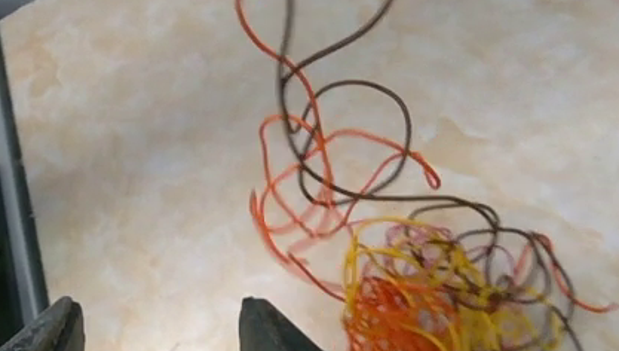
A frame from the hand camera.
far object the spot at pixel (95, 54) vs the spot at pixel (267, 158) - the spot at pixel (95, 54)
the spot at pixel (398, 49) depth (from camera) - 41 cm
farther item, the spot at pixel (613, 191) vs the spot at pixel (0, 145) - the spot at pixel (0, 145)
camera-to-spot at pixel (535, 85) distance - 37 cm
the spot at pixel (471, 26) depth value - 41 cm
